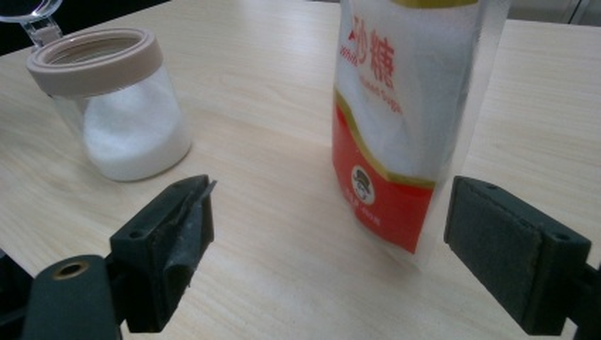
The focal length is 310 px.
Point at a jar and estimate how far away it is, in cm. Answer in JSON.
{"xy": [98, 71], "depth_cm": 18.1}
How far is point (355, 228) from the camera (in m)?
0.20
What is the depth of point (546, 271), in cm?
6.4
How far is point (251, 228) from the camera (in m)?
0.20
